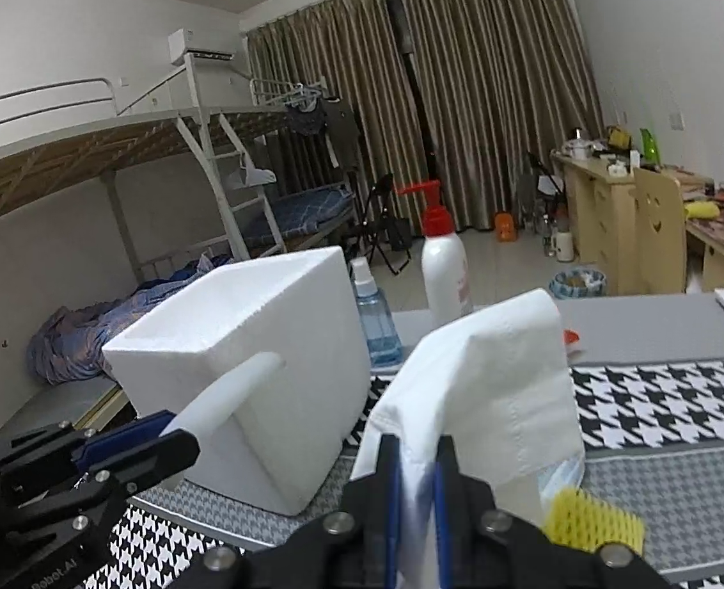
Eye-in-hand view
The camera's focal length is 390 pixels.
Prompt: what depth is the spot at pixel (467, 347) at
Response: Looks like 12.0 cm.

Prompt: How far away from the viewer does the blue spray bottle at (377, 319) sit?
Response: 42.5 cm.

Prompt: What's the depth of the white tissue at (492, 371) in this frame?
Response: About 12.2 cm.

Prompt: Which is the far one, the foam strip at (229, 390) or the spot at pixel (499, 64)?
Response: The spot at pixel (499, 64) lies farther out.

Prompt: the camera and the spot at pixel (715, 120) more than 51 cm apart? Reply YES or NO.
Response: YES.

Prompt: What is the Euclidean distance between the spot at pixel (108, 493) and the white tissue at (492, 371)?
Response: About 14.7 cm, straight-line.

